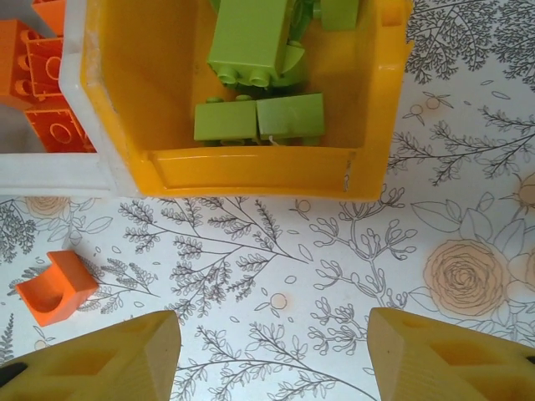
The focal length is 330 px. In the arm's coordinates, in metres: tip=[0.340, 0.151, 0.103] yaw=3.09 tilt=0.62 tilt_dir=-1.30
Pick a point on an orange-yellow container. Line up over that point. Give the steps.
Orange-yellow container: pixel (145, 74)
Spot straight below the gripper: (307, 287)
Error right in the image: about -0.067 m
Error up in the image: about 0.104 m
Image right, in the arm's axes = (cos(yaw), sin(yaw)) = (cos(3.09), sin(3.09)) = (-0.999, 0.052)
Image up, in the arm's axes = (-sin(yaw), cos(yaw)) = (-0.052, -0.999)
Move = error right * image right + error up * image up = -0.067 * (-0.999, 0.052) + 0.104 * (-0.052, -0.999) = (0.062, -0.107) m
Target = tip + move = (0.340, 0.151) + (0.062, -0.107) = (0.402, 0.044) m
Distance to move = sqrt(0.062^2 + (-0.107)^2) = 0.124 m
Already lined up (within 0.02 m)? 0.124 >= 0.02, so no
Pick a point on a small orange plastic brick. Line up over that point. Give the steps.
Small orange plastic brick: pixel (53, 296)
Spot straight below the gripper: (307, 287)
Error right in the image: about -0.156 m
Error up in the image: about -0.006 m
Image right, in the arm's axes = (cos(yaw), sin(yaw)) = (cos(3.09), sin(3.09)) = (-0.999, 0.052)
Image up, in the arm's axes = (-sin(yaw), cos(yaw)) = (-0.052, -0.999)
Move = error right * image right + error up * image up = -0.156 * (-0.999, 0.052) + (-0.006) * (-0.052, -0.999) = (0.156, -0.002) m
Target = tip + move = (0.340, 0.151) + (0.156, -0.002) = (0.496, 0.149) m
Distance to move = sqrt(0.156^2 + (-0.002)^2) = 0.156 m
Already lined up (within 0.02 m)? 0.156 >= 0.02, so no
